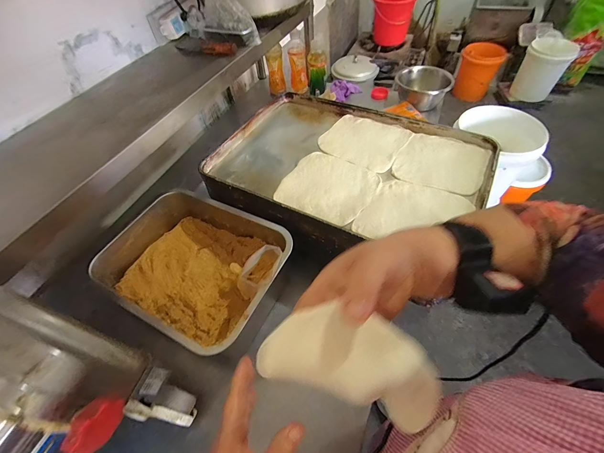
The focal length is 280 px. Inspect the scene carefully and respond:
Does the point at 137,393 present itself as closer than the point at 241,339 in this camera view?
Yes

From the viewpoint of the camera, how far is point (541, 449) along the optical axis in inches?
7.68

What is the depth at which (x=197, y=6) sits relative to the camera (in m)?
0.78

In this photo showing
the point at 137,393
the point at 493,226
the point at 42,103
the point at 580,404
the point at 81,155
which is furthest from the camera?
the point at 42,103

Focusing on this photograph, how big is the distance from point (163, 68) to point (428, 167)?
69.7cm

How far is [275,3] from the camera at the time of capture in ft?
2.55

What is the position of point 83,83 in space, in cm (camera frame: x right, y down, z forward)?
(-52.2, -34.1, 66.7)

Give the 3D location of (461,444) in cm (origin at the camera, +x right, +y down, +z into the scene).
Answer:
(13.5, 18.4, 23.5)

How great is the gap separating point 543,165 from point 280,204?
159.0cm

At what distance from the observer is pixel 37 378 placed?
8.91 inches

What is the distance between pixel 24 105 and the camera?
1.909 feet

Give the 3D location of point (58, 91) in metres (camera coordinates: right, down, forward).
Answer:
(-0.547, -0.303, 0.626)

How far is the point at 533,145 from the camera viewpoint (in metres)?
1.15

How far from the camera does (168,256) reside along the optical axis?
63.1 cm

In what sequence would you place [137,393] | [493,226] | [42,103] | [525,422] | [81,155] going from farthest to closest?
[42,103], [81,155], [137,393], [493,226], [525,422]

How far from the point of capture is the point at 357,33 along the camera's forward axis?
243.6 centimetres

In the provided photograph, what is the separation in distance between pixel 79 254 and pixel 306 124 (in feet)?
2.34

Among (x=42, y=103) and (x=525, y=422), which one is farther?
(x=42, y=103)

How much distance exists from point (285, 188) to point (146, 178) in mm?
569

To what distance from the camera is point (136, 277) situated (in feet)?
1.93

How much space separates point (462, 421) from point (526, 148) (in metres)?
1.33

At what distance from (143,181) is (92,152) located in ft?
1.34

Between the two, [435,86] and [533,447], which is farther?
[435,86]
